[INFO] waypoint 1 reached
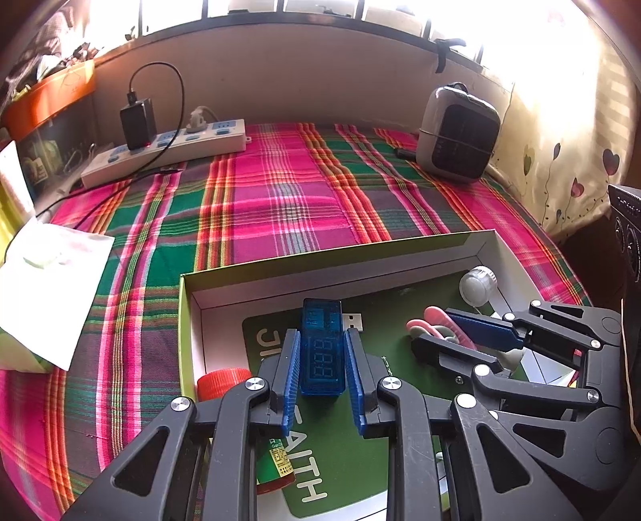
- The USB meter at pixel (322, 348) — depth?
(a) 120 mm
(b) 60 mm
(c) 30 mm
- a
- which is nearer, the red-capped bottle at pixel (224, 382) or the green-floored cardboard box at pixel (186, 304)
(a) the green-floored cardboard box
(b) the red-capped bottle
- b
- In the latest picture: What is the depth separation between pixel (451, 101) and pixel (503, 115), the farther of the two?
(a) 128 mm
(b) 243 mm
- a
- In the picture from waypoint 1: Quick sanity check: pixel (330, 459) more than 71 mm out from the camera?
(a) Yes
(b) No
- a
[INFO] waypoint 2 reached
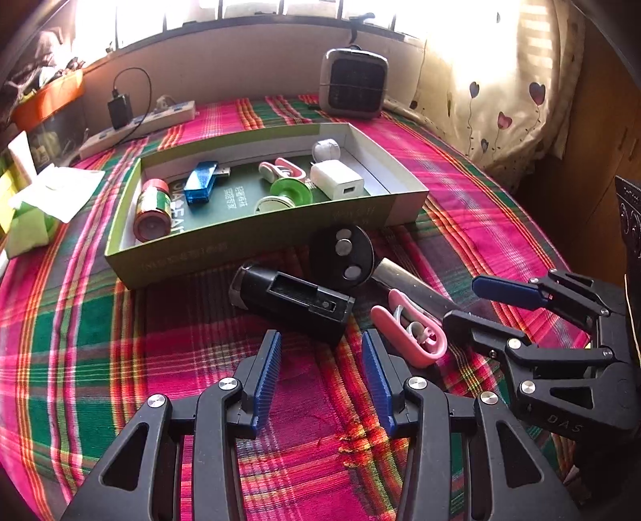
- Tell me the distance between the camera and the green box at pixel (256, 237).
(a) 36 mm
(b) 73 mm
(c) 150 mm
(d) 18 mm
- c
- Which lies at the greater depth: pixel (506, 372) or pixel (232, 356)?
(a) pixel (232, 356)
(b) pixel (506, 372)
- a
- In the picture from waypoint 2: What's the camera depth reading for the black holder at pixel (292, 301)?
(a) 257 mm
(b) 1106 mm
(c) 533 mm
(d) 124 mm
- d
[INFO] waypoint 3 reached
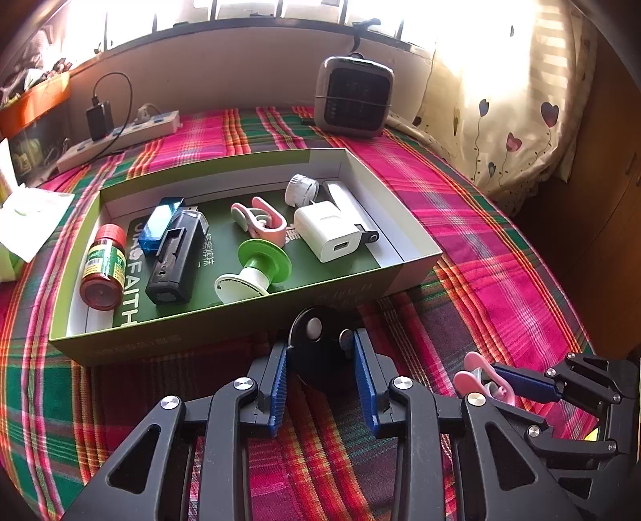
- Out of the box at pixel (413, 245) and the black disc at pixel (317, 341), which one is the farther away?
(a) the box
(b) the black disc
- a
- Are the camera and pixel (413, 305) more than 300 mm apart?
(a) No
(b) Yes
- a
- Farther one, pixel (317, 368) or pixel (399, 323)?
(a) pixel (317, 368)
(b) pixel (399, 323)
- b
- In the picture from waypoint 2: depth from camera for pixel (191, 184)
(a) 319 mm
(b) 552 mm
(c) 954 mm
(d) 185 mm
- d
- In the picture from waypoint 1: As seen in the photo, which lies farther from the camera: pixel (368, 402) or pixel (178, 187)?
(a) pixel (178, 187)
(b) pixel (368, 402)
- a
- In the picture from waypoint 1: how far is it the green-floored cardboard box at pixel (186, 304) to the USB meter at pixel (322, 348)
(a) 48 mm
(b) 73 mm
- b
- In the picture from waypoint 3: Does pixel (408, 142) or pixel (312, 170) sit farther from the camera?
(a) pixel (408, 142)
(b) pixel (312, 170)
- a
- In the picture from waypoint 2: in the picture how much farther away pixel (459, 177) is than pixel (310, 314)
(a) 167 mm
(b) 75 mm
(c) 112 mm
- a
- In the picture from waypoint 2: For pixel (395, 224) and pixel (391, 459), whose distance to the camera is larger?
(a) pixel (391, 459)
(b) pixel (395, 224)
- b
